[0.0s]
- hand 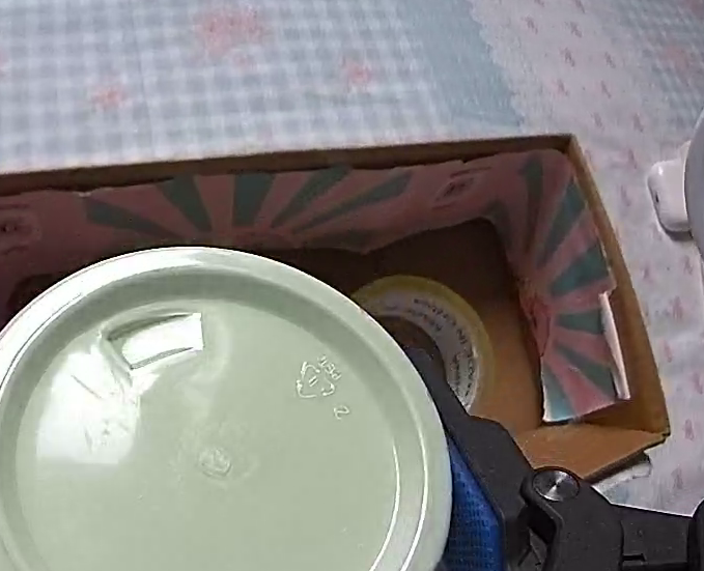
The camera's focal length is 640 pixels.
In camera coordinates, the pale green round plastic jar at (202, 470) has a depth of 8.9 cm.
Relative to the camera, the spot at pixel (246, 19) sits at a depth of 41.0 cm.
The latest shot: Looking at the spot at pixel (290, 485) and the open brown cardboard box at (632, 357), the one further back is the open brown cardboard box at (632, 357).
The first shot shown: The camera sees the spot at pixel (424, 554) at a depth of 9.0 cm.
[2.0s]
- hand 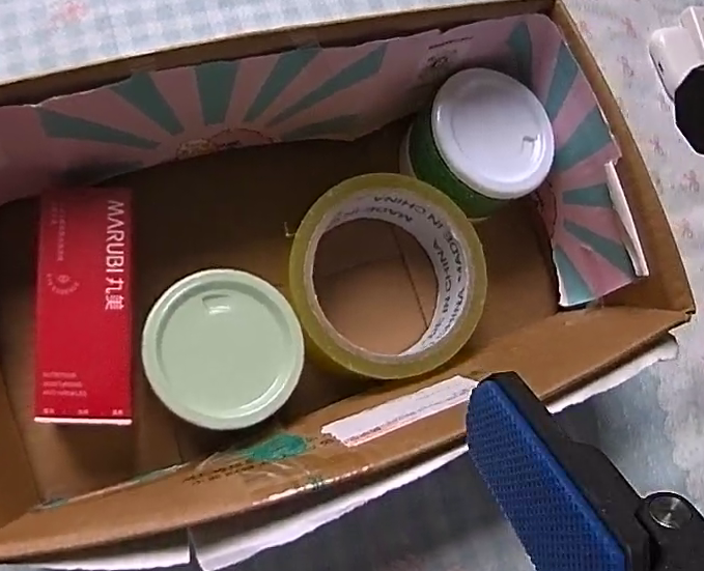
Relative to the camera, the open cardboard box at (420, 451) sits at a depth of 22.5 cm.
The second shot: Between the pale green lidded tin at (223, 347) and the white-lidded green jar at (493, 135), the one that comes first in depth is the pale green lidded tin.
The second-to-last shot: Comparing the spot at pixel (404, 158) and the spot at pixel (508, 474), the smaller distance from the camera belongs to the spot at pixel (508, 474).
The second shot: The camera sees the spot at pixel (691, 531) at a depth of 7.7 cm.
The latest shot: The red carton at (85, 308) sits 25.4 cm from the camera.
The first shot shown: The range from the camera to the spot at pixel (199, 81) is 38.2 cm.
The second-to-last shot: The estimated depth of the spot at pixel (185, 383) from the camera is 9.5 cm.
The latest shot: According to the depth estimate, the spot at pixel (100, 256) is 26.1 cm from the camera.
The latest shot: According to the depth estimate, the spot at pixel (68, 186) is 29.0 cm from the camera.
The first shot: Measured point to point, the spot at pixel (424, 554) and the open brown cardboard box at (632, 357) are 26.1 cm apart.
